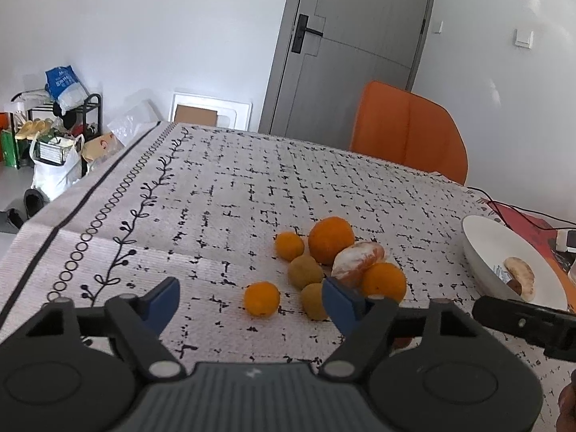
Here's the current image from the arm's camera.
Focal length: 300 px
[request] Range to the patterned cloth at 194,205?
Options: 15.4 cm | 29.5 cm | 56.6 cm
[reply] 29.5 cm
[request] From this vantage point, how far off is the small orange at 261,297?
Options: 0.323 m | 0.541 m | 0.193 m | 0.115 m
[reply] 0.193 m
